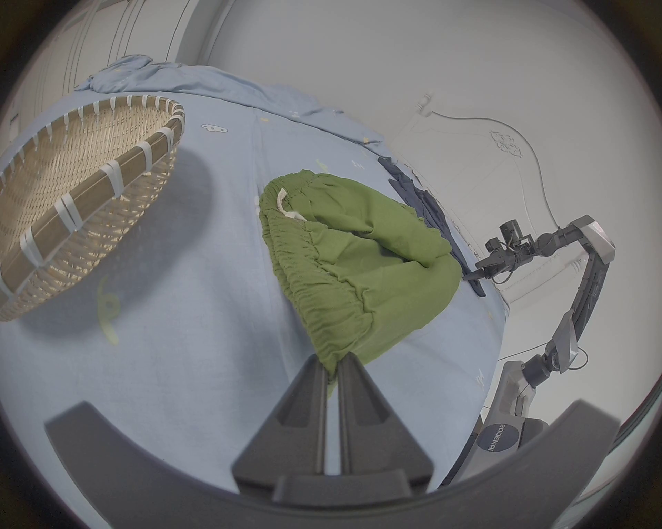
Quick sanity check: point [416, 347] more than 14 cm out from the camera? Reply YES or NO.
YES

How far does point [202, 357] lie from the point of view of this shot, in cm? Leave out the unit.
9.6

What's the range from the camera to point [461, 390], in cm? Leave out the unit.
20.2

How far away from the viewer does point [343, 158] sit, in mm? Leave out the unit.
473

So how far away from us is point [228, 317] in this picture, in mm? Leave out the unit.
121

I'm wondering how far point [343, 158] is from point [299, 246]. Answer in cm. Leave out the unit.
44.3

